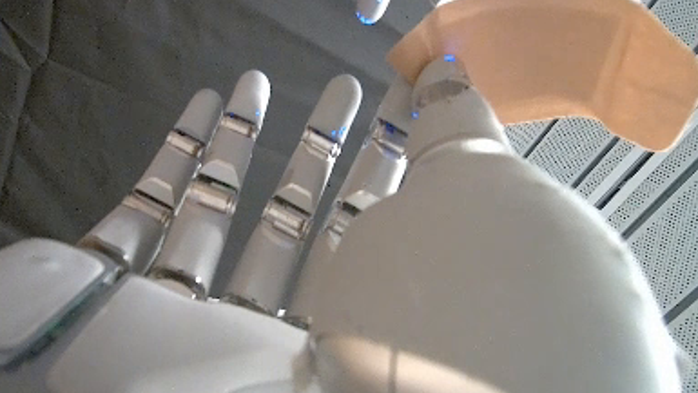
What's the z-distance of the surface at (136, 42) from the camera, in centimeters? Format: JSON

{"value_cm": 59.9}

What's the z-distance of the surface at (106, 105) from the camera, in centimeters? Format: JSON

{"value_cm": 62.2}

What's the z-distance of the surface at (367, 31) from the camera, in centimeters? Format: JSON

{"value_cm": 76.0}

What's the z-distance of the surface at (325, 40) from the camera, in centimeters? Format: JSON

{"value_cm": 73.5}

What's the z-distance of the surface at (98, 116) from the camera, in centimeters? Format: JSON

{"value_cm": 62.4}

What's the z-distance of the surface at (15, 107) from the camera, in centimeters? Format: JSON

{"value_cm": 56.1}

